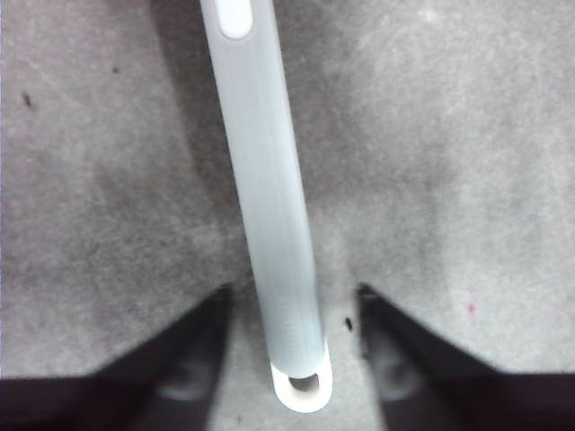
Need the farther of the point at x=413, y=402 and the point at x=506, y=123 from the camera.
the point at x=506, y=123

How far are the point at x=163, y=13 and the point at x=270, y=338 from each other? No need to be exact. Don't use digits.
eleven centimetres

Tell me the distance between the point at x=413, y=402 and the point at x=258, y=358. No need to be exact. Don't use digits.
six centimetres

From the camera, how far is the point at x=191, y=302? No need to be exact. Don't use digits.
thirteen centimetres

